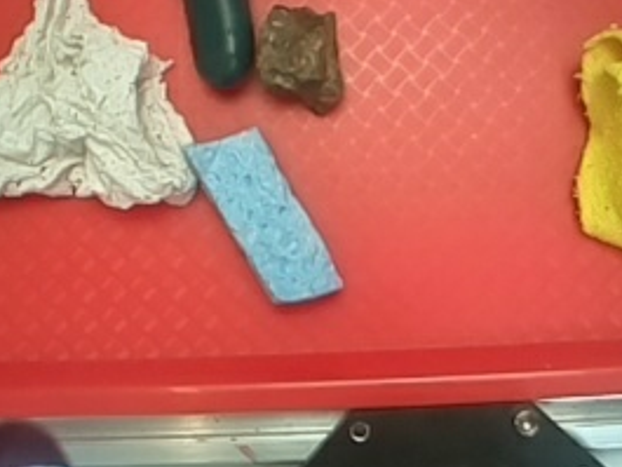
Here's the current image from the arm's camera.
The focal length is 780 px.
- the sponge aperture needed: 27 mm
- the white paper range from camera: 275 mm
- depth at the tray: 287 mm
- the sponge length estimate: 67 mm
